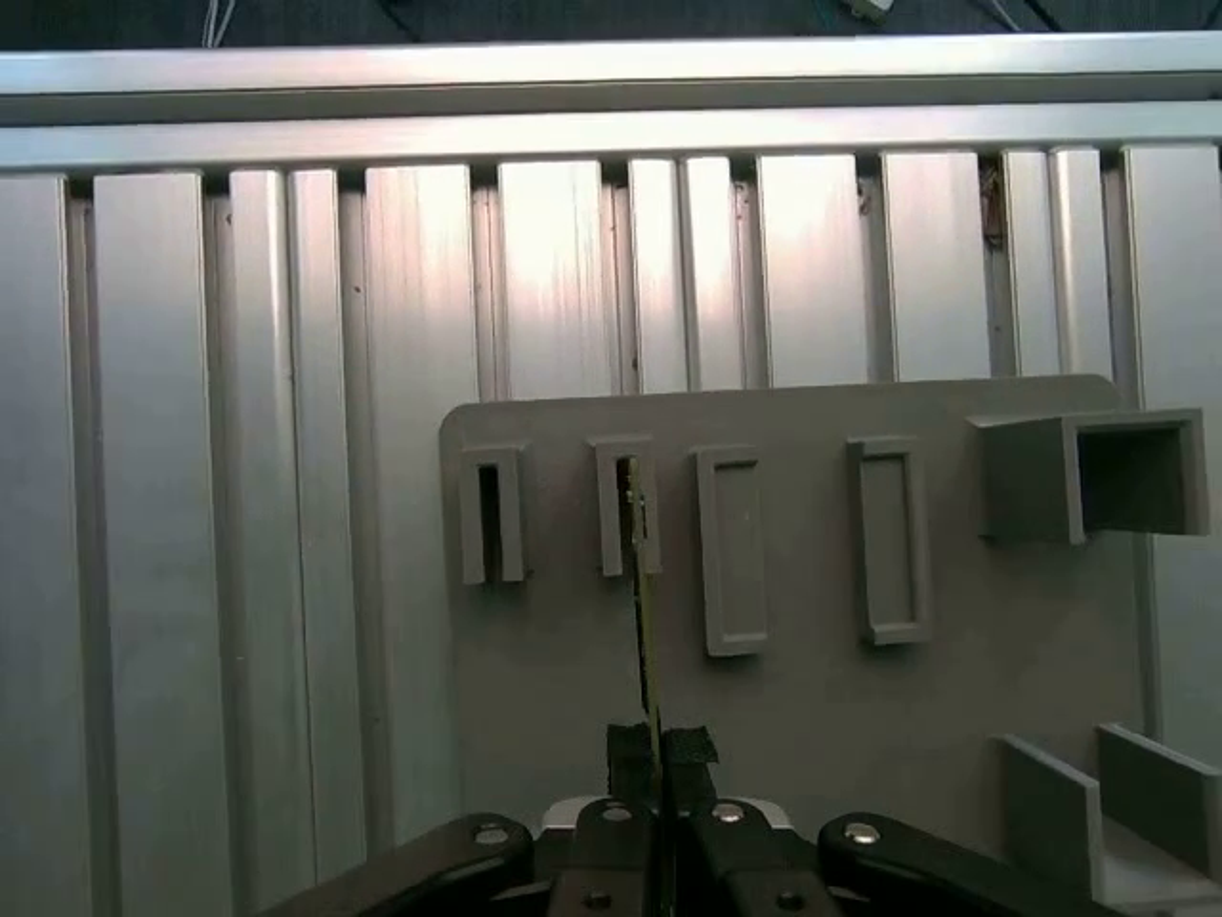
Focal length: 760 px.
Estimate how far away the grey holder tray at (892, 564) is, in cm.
23.0
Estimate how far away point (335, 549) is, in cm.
22.4
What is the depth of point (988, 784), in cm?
22.4
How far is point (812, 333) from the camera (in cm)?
23.2
